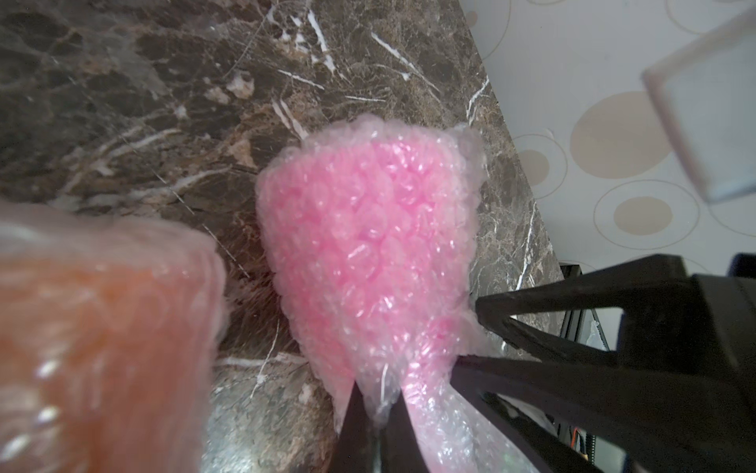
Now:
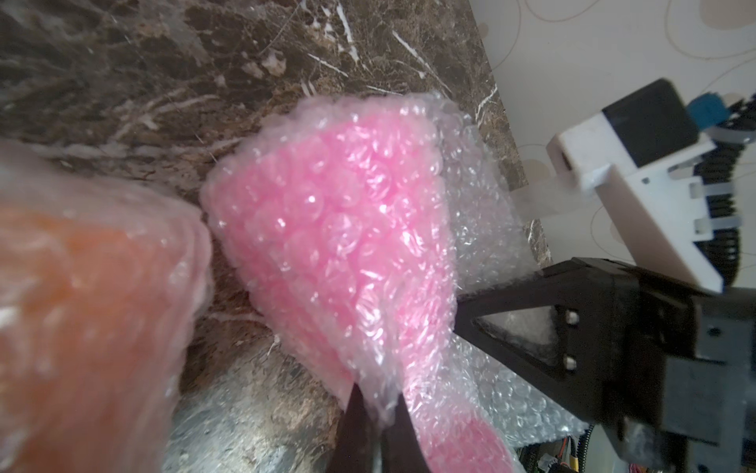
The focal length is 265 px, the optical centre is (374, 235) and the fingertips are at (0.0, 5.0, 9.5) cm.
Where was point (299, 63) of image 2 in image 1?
[269, 81]
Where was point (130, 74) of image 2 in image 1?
[77, 118]
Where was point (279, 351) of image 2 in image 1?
[263, 392]
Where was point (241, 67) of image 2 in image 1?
[204, 94]
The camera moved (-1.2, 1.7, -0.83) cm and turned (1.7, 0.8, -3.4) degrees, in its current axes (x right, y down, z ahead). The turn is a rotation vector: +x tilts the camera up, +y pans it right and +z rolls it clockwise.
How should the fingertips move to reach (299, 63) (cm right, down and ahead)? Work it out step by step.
Same point in image 1: (269, 81)
Lens distortion: small
Without the rotation = (269, 81) rotated by (-1.7, -0.8, 3.4) degrees = (276, 85)
Parallax in x = 276 − 299 = -23 px
Pixels from centre = 276 − 374 = -98 px
Depth = (focal length × move right − pixels from centre × move ahead) ÷ parallax = (265 × (-1.2) − (-98) × (-0.83)) ÷ (-23) = (-318 − 81.34) ÷ (-23) = -399.34 ÷ (-23) = 17.4 cm
Right of the camera ≈ -4.9 cm
Down from the camera ≈ -10.7 cm
From the fingertips = (right, down, depth) − fingertips = (-4.9, -10.7, 17.4) − (0.0, 5.0, 9.5) = (-4.9, -15.7, 7.9) cm
Between the fingers? no
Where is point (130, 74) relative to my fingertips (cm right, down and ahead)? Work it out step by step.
Same point in image 1: (77, 118)
Lens distortion: small
Without the rotation = (77, 118) rotated by (-1.7, -0.8, 3.4) degrees = (80, 108)
Parallax in x = 80 − 130 = -50 px
Pixels from centre = 80 − 374 = -294 px
Depth = (focal length × move right − pixels from centre × move ahead) ÷ parallax = (265 × (-1.2) − (-294) × (-0.83)) ÷ (-50) = (-318 − 244.02) ÷ (-50) = -562.02 ÷ (-50) = 11.2 cm
Right of the camera ≈ -10.4 cm
Down from the camera ≈ -6.4 cm
From the fingertips = (right, down, depth) − fingertips = (-10.4, -6.4, 11.2) − (0.0, 5.0, 9.5) = (-10.4, -11.4, 1.7) cm
Between the fingers? no
